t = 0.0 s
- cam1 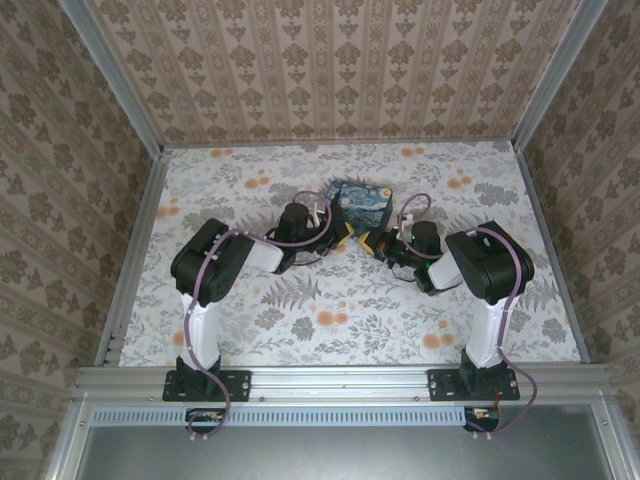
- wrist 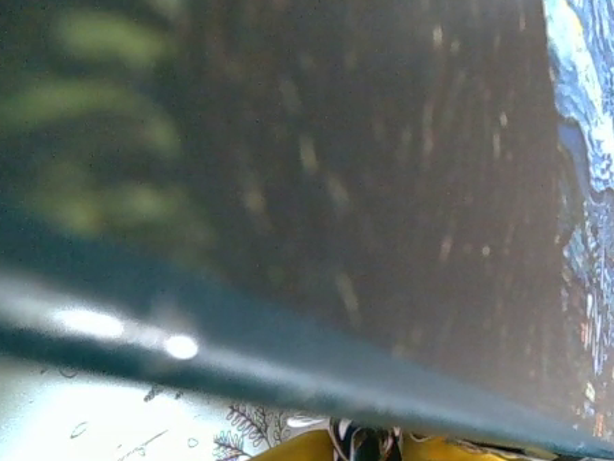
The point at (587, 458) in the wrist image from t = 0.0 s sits 129 millimetres from the camera.
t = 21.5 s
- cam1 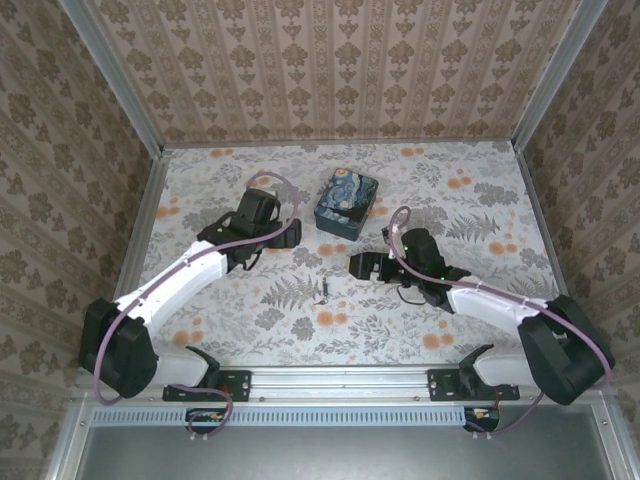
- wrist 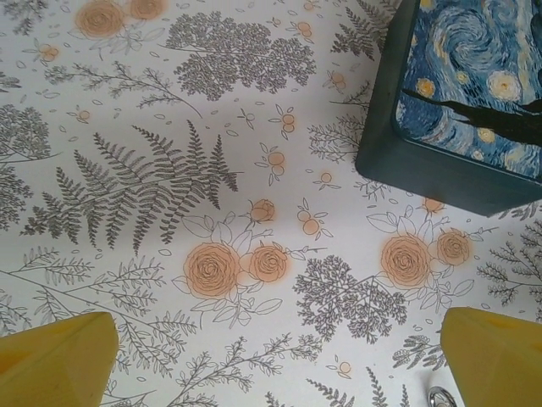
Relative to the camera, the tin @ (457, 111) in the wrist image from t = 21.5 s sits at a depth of 204 millimetres.
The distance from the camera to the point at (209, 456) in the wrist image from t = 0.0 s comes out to 139 millimetres.
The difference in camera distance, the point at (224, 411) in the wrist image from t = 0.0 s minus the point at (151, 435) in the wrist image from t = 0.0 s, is 25 millimetres.
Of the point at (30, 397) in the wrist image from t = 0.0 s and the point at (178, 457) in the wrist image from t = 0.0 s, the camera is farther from the point at (178, 457) in the wrist image from t = 0.0 s.
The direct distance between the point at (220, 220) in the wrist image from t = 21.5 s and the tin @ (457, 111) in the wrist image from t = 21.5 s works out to 176 millimetres.
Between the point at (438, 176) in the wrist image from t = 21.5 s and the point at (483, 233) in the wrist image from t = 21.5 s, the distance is 79 millimetres.
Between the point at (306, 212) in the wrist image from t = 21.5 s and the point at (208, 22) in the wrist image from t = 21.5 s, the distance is 192 millimetres.
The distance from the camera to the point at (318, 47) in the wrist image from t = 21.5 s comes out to 297 millimetres.
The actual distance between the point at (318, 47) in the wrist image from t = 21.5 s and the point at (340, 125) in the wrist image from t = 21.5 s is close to 79 millimetres.
